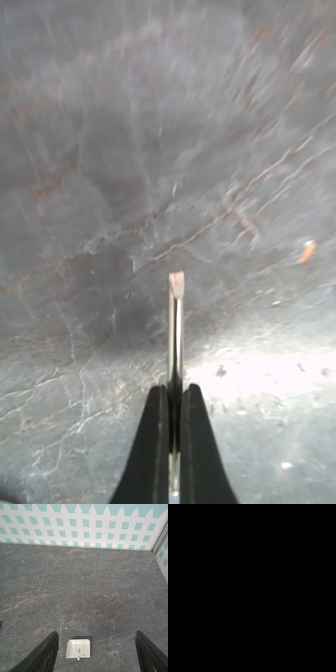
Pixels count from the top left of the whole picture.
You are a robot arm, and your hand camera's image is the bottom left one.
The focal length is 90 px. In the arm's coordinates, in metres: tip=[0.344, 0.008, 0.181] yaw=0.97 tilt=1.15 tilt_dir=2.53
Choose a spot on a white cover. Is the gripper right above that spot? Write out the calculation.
White cover: at (78, 647)
Spot straight below the gripper: (93, 654)
Offset right in the image ≈ -0.038 m
Offset up in the image ≈ 0.011 m
Image right, in the arm's axes = (cos(yaw), sin(yaw)) = (cos(0.97), sin(0.97)) = (0.565, 0.825)
Image up, in the arm's axes = (-sin(yaw), cos(yaw)) = (-0.825, 0.565)
Move = offset right × image right + offset up × image up = -0.038 × (0.565, 0.825) + 0.011 × (-0.825, 0.565) = (-0.031, -0.025) m
New position = tip + move = (0.344, 0.008) + (-0.031, -0.025) = (0.313, -0.017) m
Length of the move = √((-0.031)² + (-0.025)²) = 0.040 m
Lined up (within 0.02 m)? 0.040 ≥ 0.02, so no
